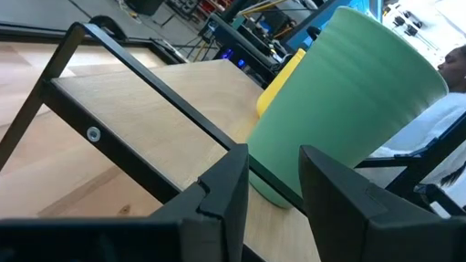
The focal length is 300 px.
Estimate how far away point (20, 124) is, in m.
0.16
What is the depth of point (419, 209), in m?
0.06
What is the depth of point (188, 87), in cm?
31.2
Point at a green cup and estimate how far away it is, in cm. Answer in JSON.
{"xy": [346, 102], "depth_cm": 17.1}
